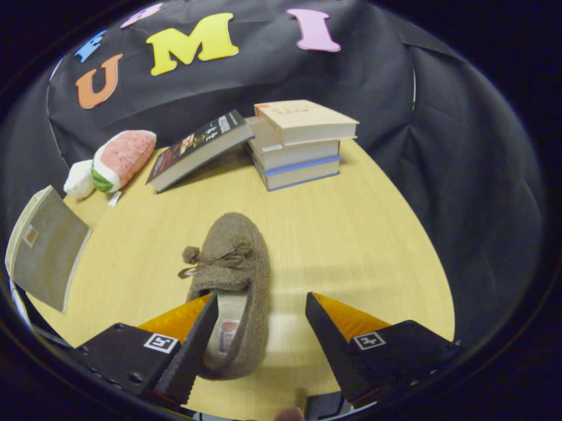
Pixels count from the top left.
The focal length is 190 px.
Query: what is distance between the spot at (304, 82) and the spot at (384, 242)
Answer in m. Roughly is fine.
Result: My estimate is 0.65 m.
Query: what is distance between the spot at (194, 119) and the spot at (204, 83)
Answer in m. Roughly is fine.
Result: My estimate is 0.17 m.
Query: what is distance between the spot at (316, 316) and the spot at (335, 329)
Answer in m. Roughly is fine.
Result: My estimate is 0.03 m.
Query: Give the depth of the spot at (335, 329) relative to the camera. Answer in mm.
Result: That's 83 mm.
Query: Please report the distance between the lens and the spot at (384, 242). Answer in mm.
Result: Its depth is about 245 mm.
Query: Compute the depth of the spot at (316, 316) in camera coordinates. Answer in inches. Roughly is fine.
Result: I'd estimate 5 in.
